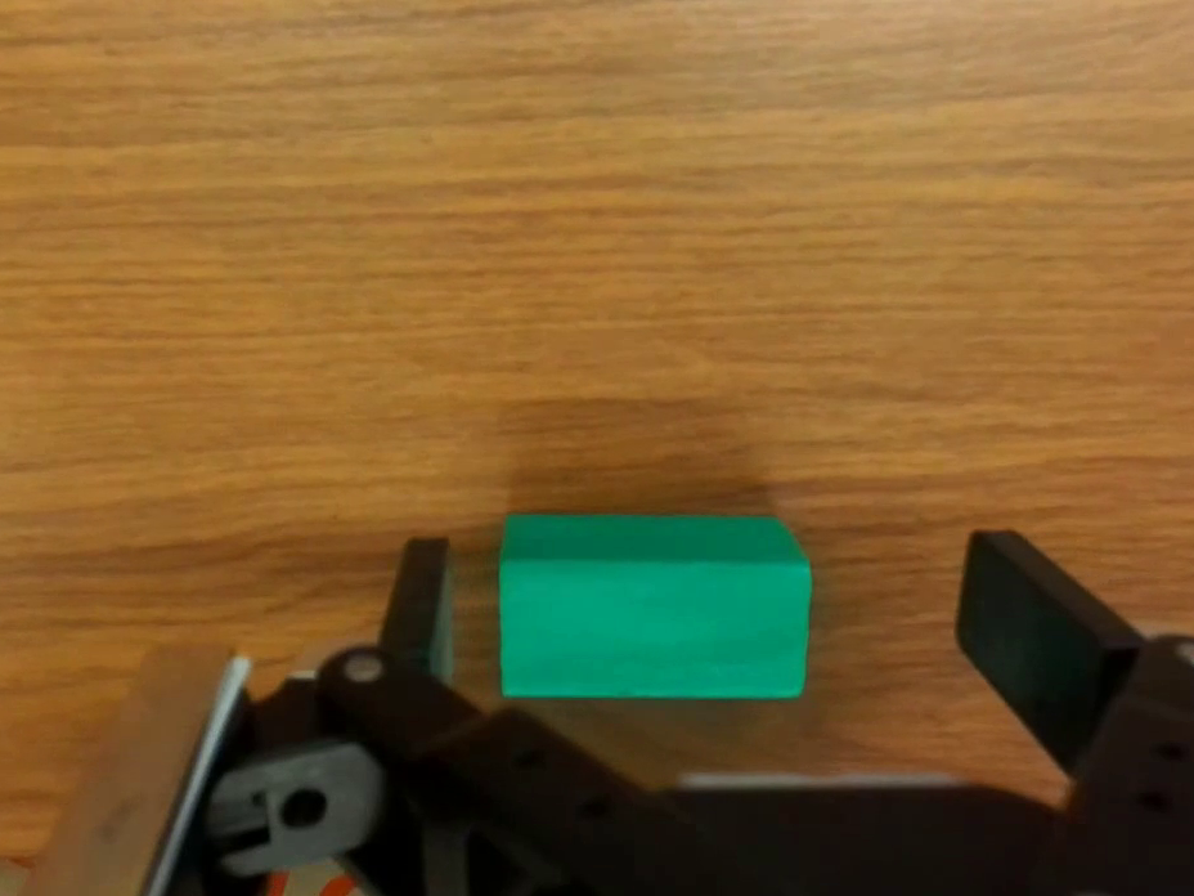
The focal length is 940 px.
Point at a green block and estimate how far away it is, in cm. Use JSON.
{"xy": [651, 600], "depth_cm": 18.5}
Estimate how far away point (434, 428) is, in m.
0.208
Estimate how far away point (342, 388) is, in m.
0.206
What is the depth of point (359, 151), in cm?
19.3
